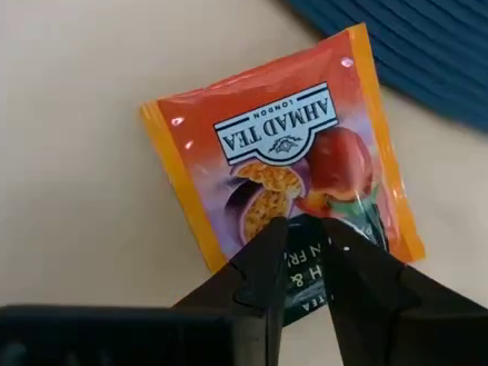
Prompt: In the wrist camera image, what side-to-side and up-down translation aligns the tool tip with the orange tea packet at <278, 145>? I need it in inches. A rough figure will do. Write numbers in words.
Response: left by zero inches, then up by one inch

